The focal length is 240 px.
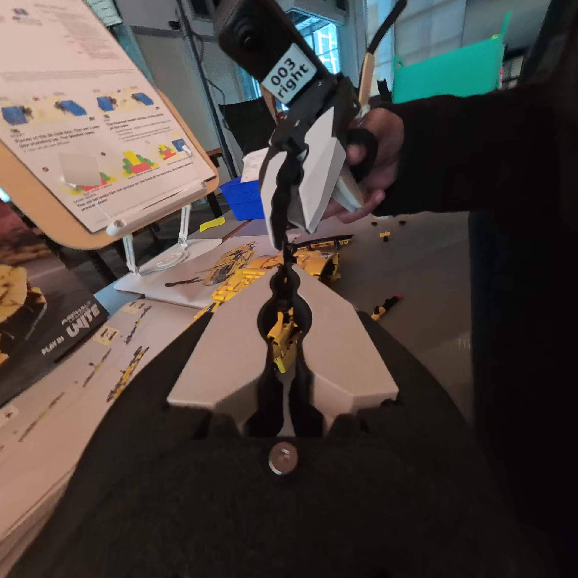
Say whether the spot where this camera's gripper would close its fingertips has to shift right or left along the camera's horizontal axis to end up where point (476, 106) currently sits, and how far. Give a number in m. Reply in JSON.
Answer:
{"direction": "right", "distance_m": 0.184}

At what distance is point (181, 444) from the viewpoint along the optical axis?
0.055 meters

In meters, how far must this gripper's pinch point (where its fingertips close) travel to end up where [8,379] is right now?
0.417

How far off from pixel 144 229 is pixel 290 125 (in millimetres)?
2632

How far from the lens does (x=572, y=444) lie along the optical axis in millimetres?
134

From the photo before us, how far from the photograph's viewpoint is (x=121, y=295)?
49.7 centimetres

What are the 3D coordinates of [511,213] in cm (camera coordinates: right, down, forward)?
(30.3, -10.3, 32.9)

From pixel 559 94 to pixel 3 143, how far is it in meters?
0.645

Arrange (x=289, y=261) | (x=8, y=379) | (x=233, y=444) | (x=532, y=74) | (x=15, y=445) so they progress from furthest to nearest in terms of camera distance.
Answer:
(x=532, y=74), (x=8, y=379), (x=15, y=445), (x=289, y=261), (x=233, y=444)

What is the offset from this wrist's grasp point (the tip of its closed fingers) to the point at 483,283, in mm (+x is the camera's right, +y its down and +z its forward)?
(204, 8, 101)

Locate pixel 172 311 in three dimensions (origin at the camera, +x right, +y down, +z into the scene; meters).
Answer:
(-0.173, 0.033, 0.360)

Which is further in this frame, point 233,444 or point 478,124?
point 478,124

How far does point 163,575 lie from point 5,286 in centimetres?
45.1

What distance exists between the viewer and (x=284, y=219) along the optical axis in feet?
0.583

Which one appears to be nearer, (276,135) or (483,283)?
(276,135)

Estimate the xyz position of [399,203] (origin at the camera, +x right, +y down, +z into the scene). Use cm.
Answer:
(12.6, -9.8, 27.7)

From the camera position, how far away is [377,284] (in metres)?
0.317

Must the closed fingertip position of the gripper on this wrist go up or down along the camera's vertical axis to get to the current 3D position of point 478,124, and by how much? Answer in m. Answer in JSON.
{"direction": "up", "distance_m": 0.147}

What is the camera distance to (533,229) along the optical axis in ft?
0.942

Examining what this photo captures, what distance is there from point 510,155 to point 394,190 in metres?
0.114

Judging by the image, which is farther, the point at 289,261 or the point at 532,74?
the point at 532,74

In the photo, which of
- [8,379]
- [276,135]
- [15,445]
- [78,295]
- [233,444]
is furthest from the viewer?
[78,295]

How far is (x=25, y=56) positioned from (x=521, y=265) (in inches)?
28.52

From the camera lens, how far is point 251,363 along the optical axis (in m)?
0.074

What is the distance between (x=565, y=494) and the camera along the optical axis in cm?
12.0

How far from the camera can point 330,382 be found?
69 mm

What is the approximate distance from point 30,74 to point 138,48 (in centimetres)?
459.0
